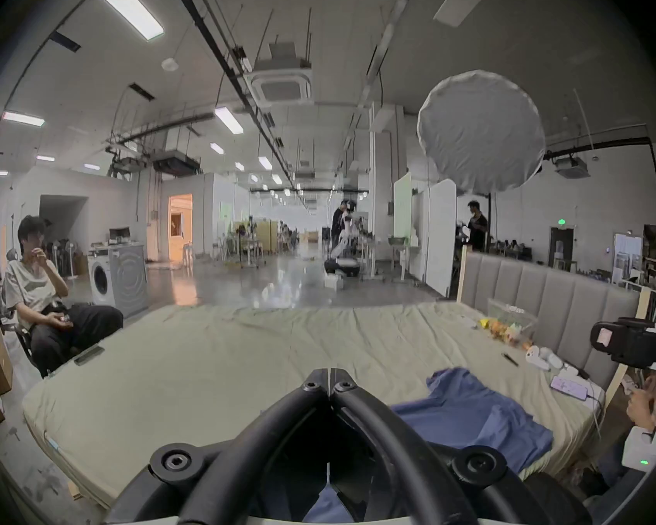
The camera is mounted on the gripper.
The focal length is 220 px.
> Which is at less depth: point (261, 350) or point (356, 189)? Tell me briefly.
Point (261, 350) is nearer.
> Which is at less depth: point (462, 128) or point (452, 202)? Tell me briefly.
Point (462, 128) is nearer.
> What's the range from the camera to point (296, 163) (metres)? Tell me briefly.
About 7.63 meters from the camera.
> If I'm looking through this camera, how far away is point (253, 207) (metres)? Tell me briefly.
7.36 meters.
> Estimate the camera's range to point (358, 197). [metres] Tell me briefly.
About 7.33 meters.
